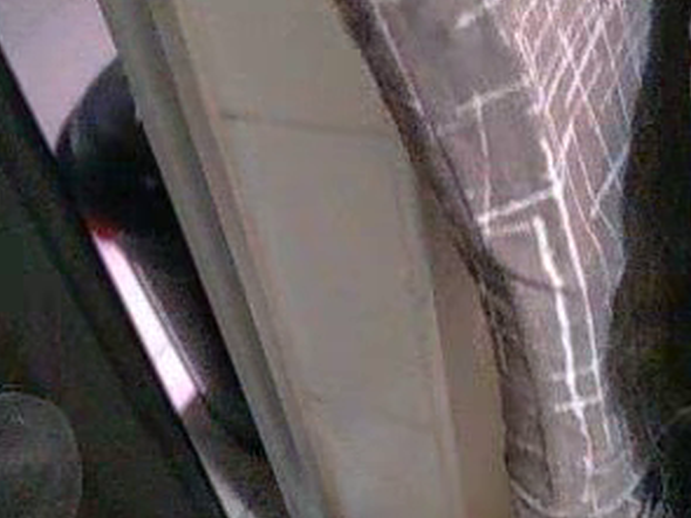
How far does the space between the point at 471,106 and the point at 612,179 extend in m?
0.077

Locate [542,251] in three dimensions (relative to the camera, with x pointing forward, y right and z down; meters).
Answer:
(0.383, 0.077, -0.002)

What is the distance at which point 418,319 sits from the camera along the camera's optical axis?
635 millimetres

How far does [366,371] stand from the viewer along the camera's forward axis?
0.725 m

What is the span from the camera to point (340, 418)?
2.645 ft

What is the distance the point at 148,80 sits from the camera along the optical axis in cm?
63.0

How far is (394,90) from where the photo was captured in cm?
36.4

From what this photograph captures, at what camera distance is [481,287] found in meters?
0.412

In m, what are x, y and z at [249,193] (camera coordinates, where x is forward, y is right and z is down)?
(0.652, -0.066, -0.044)

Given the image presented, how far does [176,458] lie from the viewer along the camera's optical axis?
0.854m

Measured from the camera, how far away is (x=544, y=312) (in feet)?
1.317

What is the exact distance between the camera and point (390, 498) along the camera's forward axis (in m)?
0.845

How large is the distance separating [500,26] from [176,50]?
293mm

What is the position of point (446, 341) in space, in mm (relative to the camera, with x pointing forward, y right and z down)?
(642, 67, 55)
